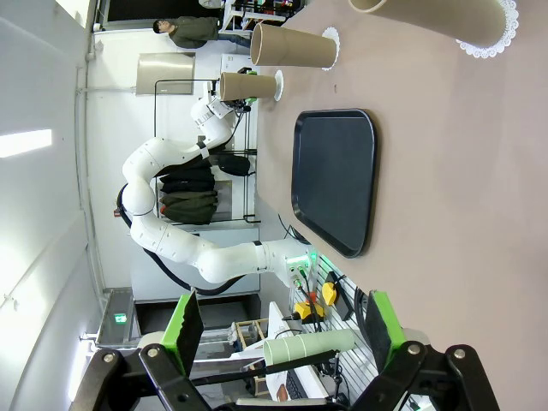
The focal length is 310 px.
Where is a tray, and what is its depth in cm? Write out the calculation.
Location: (336, 140)
Opposite edges: (330, 244), (337, 110)
Size in pixels = sqrt((337 - 330)**2 + (244 - 110)**2) = 134 px
Physical size ~ 26.6 cm
Depth = focal length * physical size / size in pixels = 310 * 26.6 / 134 = 61.5 cm
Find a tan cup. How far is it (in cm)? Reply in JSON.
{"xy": [276, 46], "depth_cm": 50.4}
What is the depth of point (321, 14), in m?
0.589
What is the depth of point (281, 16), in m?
2.670
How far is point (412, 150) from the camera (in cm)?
38.9
